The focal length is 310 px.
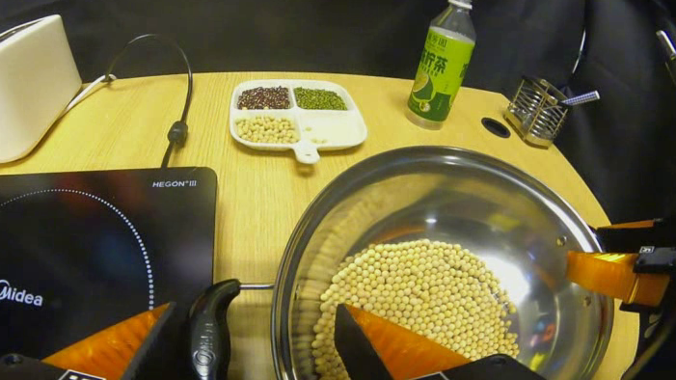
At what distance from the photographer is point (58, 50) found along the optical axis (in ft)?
0.801

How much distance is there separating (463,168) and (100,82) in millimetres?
521

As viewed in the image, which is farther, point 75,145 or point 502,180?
point 75,145

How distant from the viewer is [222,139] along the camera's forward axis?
0.306m

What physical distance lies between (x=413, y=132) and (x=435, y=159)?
165mm

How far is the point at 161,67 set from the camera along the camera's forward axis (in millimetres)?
440

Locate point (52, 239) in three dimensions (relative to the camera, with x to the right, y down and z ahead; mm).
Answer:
(-179, 39, 132)

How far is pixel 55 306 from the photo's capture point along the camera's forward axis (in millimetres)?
105

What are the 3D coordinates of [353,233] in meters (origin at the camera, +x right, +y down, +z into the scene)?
(0.011, 0.034, 0.211)

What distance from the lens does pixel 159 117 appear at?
318mm

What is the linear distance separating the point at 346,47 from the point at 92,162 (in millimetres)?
484

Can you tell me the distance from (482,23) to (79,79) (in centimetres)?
78.8

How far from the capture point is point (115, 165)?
0.249 meters

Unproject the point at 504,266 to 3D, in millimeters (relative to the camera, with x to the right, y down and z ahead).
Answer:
(147, 73, 231)

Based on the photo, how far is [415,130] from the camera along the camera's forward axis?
1.243ft

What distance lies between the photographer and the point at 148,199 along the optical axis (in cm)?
17.7

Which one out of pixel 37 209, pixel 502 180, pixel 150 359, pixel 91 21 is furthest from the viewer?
pixel 91 21

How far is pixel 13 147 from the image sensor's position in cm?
19.3

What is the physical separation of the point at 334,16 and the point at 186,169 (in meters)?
0.444

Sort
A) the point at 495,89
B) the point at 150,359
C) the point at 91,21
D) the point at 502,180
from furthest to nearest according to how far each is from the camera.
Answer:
1. the point at 495,89
2. the point at 91,21
3. the point at 502,180
4. the point at 150,359

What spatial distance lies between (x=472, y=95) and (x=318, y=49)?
29.5 centimetres

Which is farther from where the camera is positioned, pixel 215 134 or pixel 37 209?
pixel 215 134

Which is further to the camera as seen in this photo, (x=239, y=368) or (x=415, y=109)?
(x=415, y=109)
